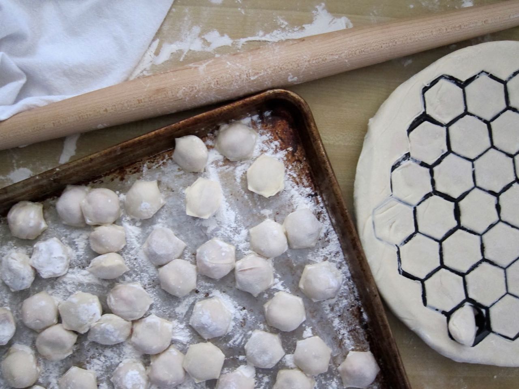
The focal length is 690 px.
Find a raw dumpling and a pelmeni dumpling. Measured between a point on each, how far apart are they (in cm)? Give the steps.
Raw dumpling: at (129, 301), depth: about 51.6 cm
Pelmeni dumpling: at (162, 246), depth: about 51.9 cm
Gap across the image: about 4.8 cm
Depth gap = 51.9 - 51.6 = 0.3 cm
Straight-line distance = sqrt(gap across the image^2 + depth gap^2) = sqrt(4.8^2 + 0.3^2) = 4.8 cm
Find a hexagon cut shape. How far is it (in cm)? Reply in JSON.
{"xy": [485, 97], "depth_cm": 53.7}
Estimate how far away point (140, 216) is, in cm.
52.2
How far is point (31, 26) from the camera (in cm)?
52.9
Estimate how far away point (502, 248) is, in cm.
53.7
